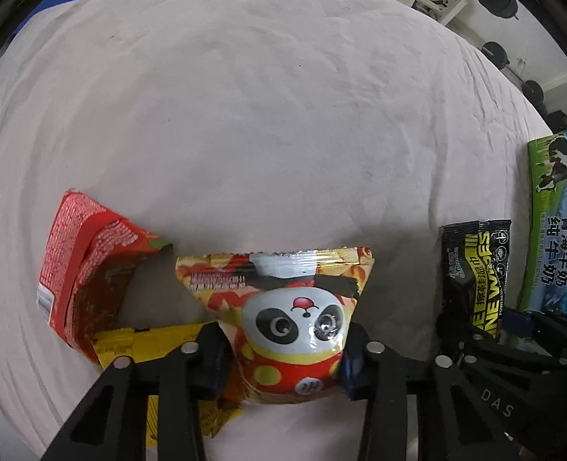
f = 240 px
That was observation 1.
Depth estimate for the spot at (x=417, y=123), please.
~116 millimetres

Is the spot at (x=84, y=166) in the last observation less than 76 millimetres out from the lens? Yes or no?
No

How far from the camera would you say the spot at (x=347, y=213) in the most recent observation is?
~111 millimetres

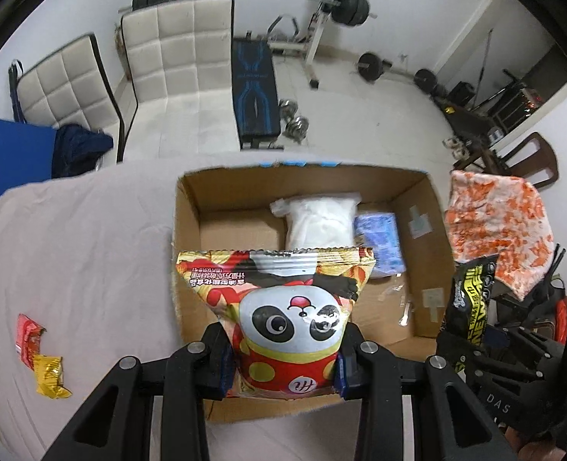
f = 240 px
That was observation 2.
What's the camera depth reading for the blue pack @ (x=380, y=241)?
~330 millimetres

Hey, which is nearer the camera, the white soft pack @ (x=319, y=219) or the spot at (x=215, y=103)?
The white soft pack @ (x=319, y=219)

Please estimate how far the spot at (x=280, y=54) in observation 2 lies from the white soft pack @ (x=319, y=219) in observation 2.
~2091 millimetres

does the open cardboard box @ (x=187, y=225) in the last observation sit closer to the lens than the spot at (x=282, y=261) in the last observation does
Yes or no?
No

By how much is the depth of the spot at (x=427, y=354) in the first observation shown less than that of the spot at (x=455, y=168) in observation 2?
1515 millimetres

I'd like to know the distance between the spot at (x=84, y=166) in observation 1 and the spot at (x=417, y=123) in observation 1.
~199 millimetres

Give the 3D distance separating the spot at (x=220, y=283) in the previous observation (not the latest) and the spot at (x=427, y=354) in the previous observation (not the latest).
~135 millimetres

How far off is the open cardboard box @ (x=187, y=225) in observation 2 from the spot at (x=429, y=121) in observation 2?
~2442 millimetres

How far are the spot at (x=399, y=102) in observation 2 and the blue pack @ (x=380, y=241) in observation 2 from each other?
~2128 millimetres

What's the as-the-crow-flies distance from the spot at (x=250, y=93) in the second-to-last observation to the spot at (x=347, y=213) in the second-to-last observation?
~81 millimetres

